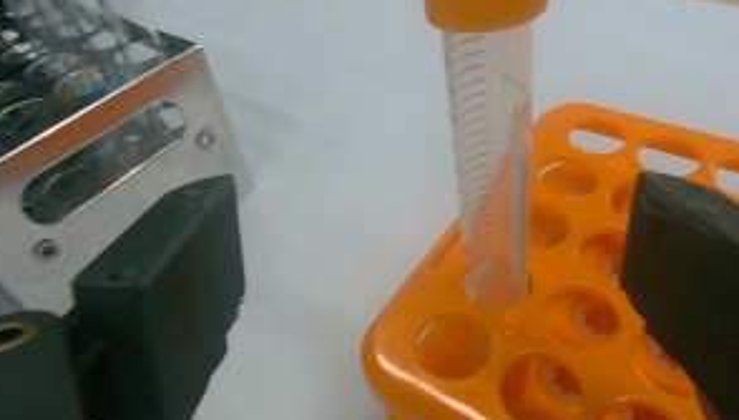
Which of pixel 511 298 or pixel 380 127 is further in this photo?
pixel 380 127

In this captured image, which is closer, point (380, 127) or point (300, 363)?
point (300, 363)

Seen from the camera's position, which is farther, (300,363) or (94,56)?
(94,56)

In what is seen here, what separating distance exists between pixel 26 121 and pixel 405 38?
21.7 centimetres

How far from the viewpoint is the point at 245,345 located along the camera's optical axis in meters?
0.20

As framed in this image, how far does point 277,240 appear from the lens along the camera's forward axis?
23.3 centimetres

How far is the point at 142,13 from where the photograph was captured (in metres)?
0.20

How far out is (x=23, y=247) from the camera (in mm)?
187

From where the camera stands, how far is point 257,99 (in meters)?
0.31

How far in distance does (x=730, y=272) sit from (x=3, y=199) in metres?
0.19

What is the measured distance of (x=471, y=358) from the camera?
130 mm

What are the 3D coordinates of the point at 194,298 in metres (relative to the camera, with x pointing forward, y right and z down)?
(0.078, -0.024, 0.012)

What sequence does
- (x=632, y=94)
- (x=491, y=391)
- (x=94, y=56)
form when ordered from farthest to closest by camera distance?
1. (x=632, y=94)
2. (x=94, y=56)
3. (x=491, y=391)

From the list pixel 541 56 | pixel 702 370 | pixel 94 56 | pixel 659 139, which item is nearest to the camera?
pixel 702 370

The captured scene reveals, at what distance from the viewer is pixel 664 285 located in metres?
0.09

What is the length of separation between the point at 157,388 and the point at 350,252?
154mm

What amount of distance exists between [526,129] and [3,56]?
21.4 centimetres

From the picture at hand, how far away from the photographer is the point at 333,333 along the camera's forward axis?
196mm

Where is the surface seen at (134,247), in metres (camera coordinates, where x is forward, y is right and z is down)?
(0.074, -0.031, 0.005)

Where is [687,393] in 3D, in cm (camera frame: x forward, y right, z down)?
(11.3, 6.8, 3.9)

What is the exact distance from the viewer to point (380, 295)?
0.669 feet

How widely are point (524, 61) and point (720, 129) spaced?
0.618 ft

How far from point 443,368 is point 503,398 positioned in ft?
0.05
